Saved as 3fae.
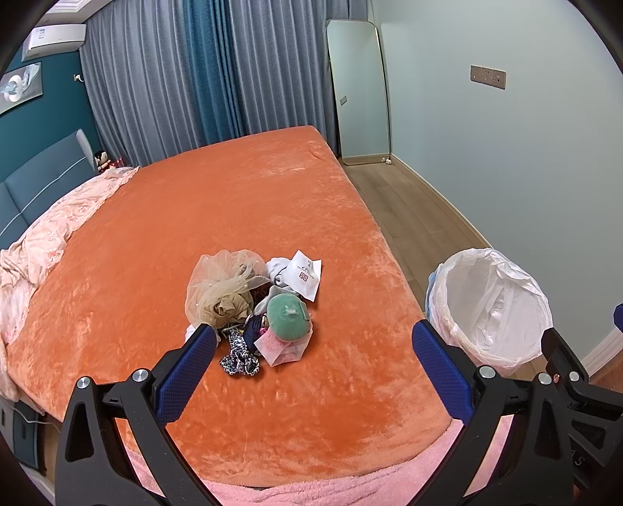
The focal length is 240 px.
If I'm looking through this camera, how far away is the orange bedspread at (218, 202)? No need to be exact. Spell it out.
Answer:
seventy-five centimetres
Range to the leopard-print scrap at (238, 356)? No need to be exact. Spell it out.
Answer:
thirty-one centimetres
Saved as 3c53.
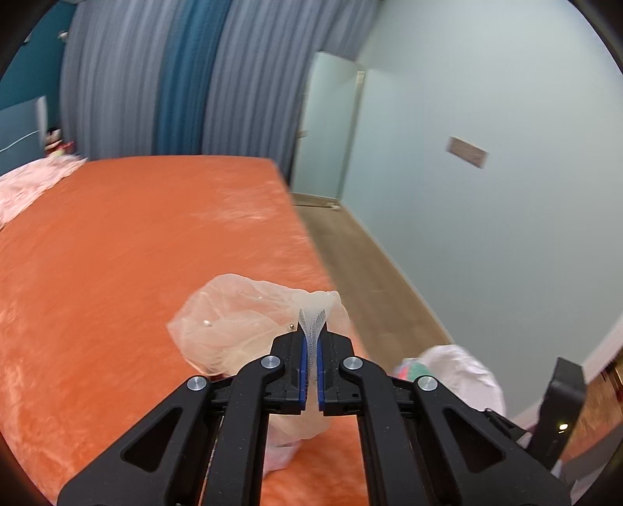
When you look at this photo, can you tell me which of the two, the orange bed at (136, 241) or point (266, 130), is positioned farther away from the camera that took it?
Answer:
point (266, 130)
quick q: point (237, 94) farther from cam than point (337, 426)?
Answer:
yes
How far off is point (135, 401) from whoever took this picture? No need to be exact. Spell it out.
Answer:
twenty-five centimetres
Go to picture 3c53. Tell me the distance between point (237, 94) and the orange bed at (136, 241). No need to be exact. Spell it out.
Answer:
one hundred fifty-four centimetres
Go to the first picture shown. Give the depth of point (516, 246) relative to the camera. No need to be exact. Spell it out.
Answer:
eighty-four centimetres
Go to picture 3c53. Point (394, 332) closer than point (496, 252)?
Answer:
no
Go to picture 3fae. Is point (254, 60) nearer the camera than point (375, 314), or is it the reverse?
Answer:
point (375, 314)
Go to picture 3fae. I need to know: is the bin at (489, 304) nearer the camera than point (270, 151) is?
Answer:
yes
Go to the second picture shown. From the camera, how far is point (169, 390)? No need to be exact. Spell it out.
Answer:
twenty-nine centimetres
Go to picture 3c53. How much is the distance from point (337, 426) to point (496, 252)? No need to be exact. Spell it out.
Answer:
one hundred centimetres
